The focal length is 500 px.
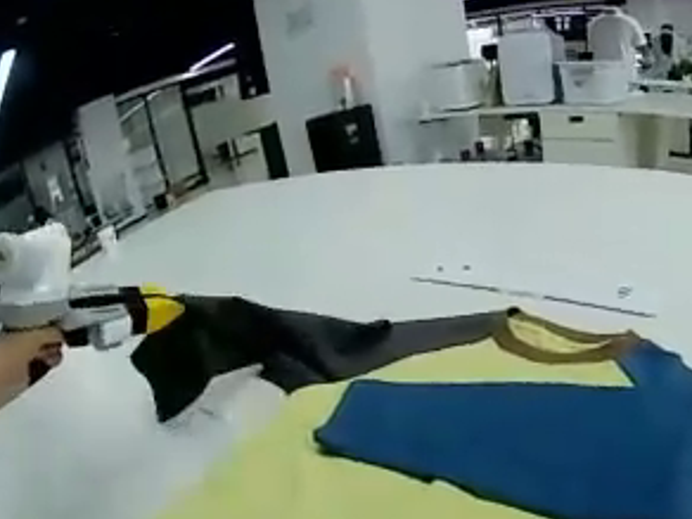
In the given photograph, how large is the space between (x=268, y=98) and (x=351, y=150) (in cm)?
100.1

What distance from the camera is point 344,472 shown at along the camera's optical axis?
13.09 inches

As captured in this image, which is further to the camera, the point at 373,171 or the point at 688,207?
the point at 373,171

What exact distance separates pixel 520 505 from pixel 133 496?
329 mm

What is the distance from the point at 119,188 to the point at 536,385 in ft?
21.558

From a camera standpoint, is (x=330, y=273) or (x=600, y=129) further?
(x=600, y=129)

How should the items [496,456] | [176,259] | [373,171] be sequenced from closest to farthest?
[496,456] → [176,259] → [373,171]

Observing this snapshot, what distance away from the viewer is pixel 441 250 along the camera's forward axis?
687mm

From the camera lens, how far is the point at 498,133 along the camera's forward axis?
3.454 meters

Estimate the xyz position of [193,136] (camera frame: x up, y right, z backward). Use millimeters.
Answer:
(1727, -2111, -6457)

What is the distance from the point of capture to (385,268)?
674 millimetres

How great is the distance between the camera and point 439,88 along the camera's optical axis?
2.709 meters

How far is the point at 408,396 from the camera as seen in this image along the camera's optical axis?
0.386m

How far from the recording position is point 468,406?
0.353 m

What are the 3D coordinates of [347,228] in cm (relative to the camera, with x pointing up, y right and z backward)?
(5.6, 0.1, -91.7)

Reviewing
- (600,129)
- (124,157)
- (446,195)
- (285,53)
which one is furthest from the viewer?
(124,157)

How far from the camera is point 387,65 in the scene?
2871 millimetres

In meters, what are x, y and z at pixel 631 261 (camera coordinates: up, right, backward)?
(0.010, 0.330, -0.522)

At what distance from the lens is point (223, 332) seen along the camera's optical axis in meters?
0.487

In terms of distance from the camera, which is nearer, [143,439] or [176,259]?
[143,439]

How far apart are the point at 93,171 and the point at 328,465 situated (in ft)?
21.442

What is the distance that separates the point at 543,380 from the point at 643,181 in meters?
0.667

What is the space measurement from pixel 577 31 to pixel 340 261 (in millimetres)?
4991
